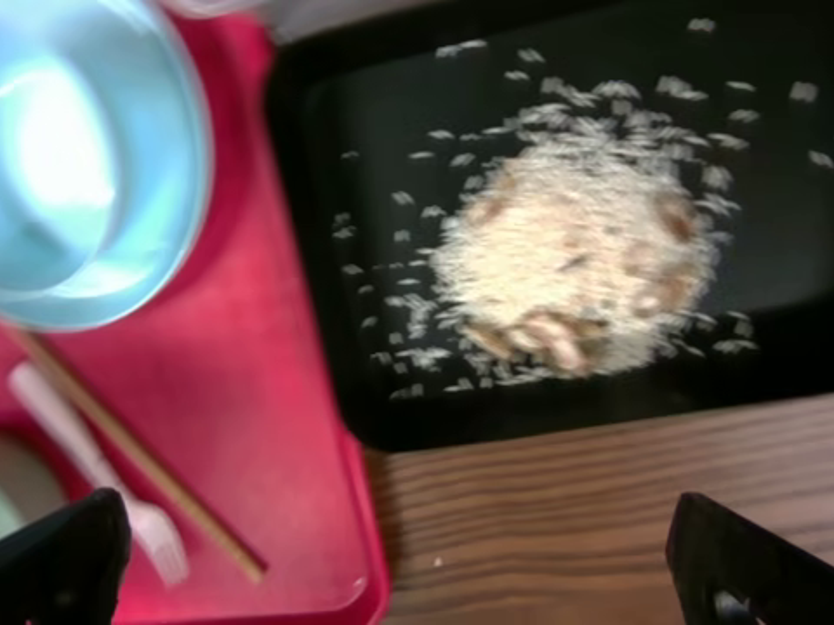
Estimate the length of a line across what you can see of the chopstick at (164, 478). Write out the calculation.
Physical span ~ 20.3 cm
Edges: (15, 329), (262, 576)
Span in pixels = sqrt((262 - 15)**2 + (576 - 329)**2) = 349 px
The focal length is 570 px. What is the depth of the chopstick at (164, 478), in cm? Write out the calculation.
Distance = focal length * physical span / span in pixels = 570 * 20.3 / 349 = 33.2 cm
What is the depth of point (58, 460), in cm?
34.0
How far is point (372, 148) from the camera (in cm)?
26.8
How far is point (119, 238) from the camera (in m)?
0.289
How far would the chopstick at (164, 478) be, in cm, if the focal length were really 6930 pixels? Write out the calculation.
Distance = focal length * physical span / span in pixels = 6930 * 20.3 / 349 = 403.1 cm
